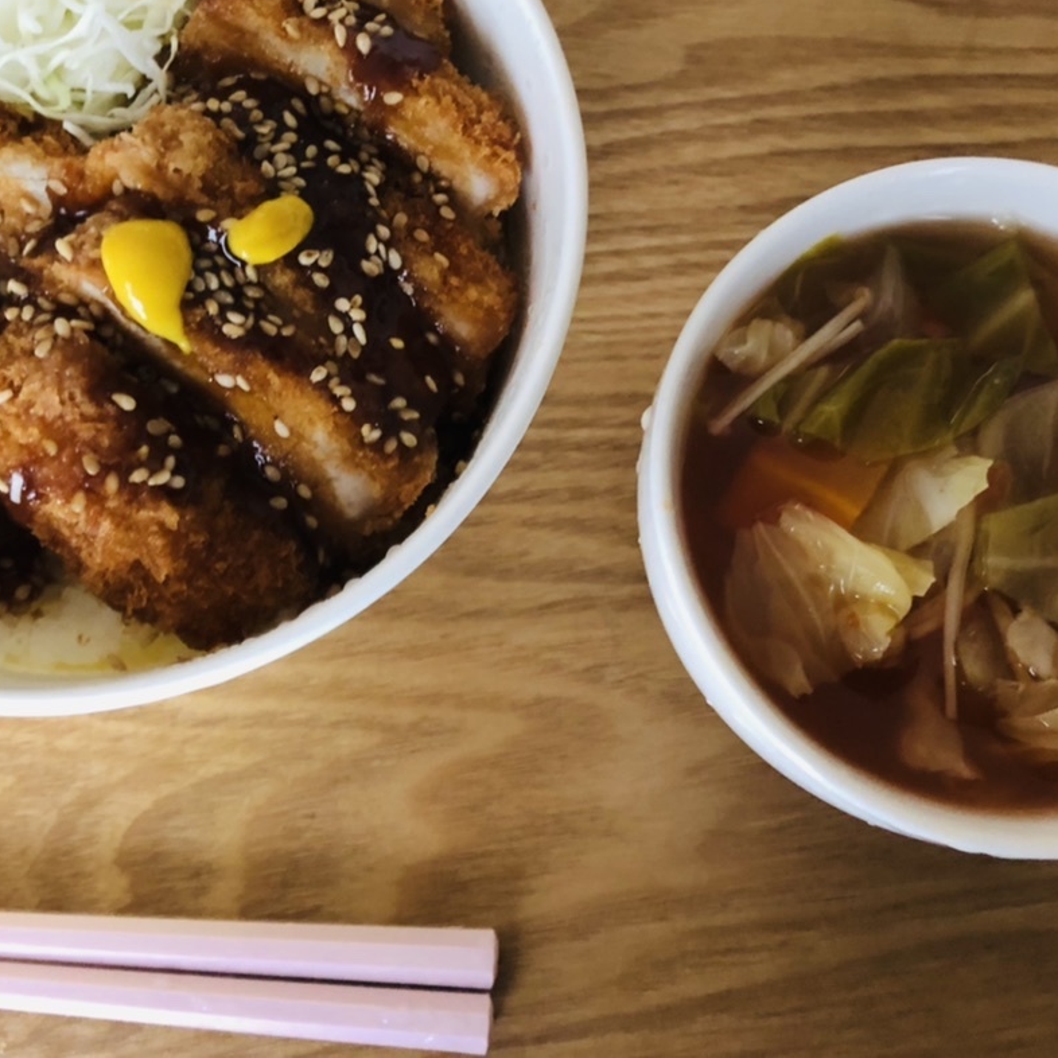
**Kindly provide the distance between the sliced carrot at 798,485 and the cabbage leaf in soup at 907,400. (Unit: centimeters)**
2.2

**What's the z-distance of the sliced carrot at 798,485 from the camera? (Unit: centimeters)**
25.8

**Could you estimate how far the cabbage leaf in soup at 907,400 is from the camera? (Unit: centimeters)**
26.0

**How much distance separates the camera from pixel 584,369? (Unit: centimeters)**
29.3

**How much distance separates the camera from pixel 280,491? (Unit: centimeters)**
26.4

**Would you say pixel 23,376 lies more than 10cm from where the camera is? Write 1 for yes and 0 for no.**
1

